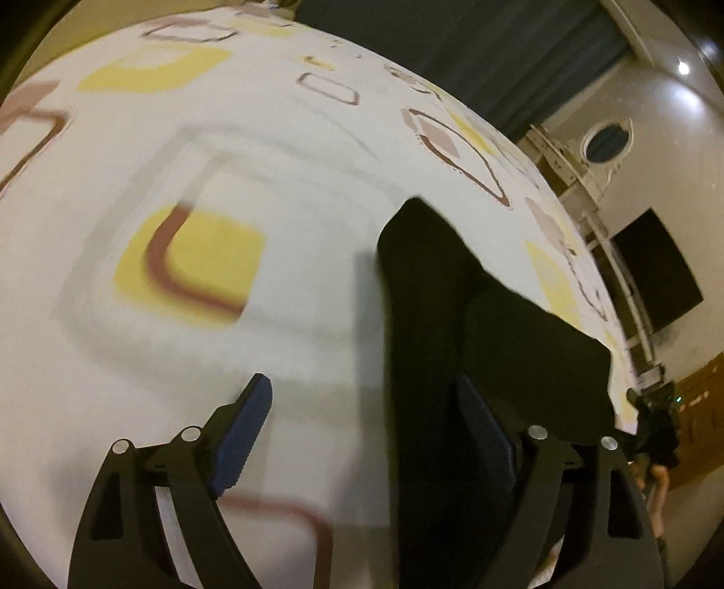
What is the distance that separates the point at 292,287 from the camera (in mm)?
159

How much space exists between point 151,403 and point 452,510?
0.15 meters

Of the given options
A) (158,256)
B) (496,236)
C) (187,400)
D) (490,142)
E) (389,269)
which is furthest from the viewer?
(490,142)

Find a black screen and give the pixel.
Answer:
(650, 272)

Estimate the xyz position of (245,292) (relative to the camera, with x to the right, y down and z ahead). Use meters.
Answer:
(-0.066, -0.006, 0.143)

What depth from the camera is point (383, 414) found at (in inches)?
5.81

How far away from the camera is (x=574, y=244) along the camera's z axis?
2.432 ft

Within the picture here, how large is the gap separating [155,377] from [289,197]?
153 millimetres

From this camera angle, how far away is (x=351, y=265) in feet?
0.62

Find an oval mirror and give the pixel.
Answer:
(606, 136)

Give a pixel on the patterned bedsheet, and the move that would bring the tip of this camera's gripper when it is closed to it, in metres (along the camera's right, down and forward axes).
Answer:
(281, 149), offset (-0.075, -0.173, 0.084)

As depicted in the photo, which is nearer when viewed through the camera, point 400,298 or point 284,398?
point 284,398

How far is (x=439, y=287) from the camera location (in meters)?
0.17

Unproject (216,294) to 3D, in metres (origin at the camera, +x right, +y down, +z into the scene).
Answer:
(-0.079, -0.004, 0.133)

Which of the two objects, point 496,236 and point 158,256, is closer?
point 158,256

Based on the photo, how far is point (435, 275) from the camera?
0.17 m

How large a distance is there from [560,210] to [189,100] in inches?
50.05

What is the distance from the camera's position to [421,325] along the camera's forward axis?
0.513ft

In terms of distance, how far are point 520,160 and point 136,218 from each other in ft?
4.51

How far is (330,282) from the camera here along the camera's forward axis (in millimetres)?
173

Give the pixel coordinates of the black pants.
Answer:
[452,326]
